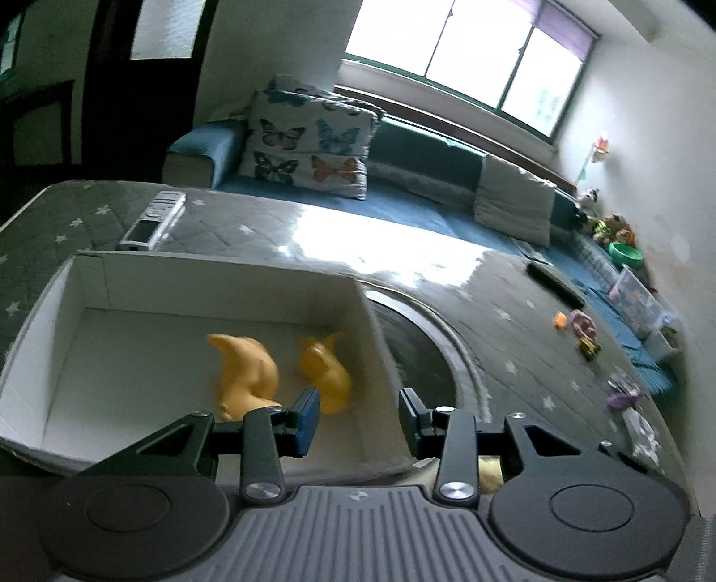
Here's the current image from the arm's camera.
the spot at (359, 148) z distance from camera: 1.48 m.
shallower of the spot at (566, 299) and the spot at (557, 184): The spot at (566, 299).
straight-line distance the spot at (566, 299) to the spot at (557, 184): 2.29 m.
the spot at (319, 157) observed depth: 1.42 m.
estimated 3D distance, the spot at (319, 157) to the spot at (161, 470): 1.57 m.
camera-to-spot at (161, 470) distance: 0.06 m.
